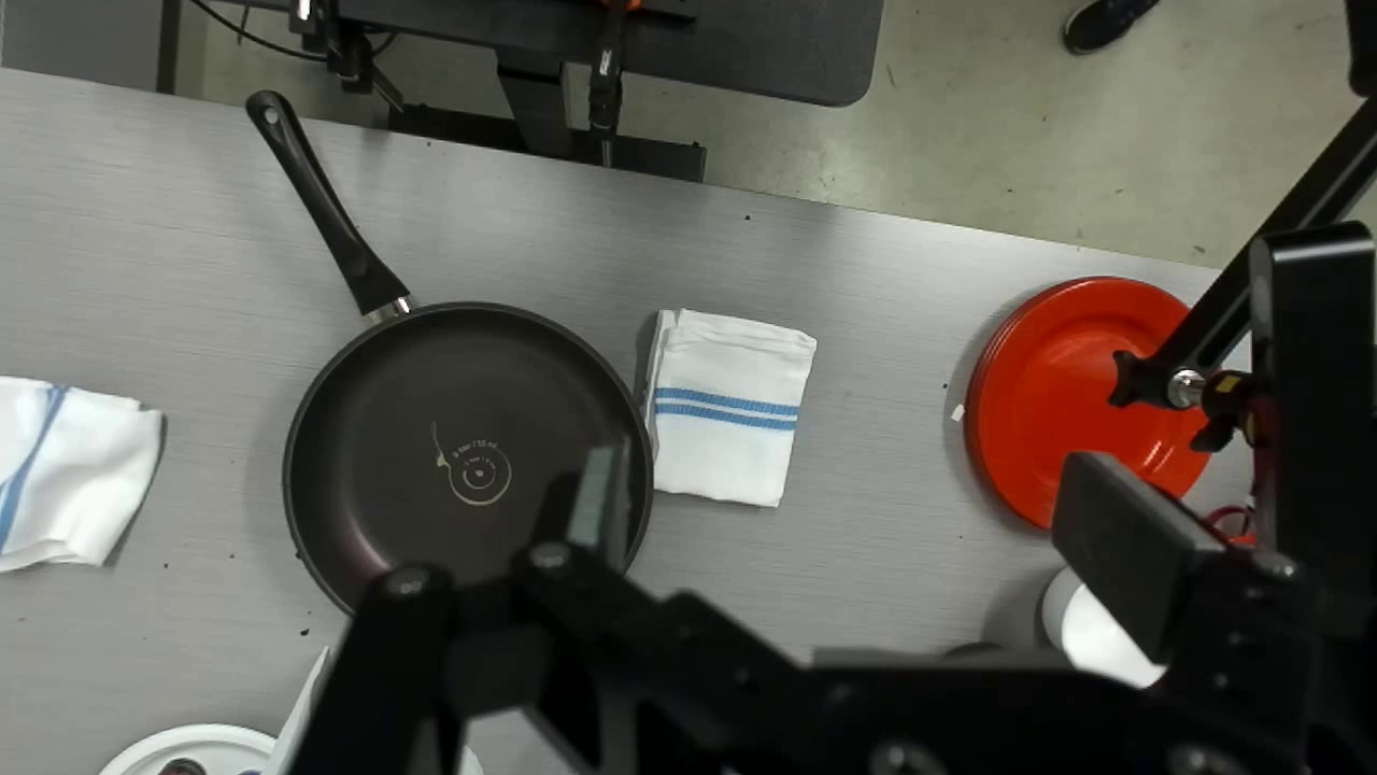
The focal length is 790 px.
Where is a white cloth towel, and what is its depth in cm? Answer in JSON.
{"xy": [728, 362], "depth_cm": 71.2}
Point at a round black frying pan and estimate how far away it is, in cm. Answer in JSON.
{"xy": [460, 407], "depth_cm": 69.5}
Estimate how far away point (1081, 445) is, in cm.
76.3
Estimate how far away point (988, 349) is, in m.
0.740
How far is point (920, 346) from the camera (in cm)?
75.4
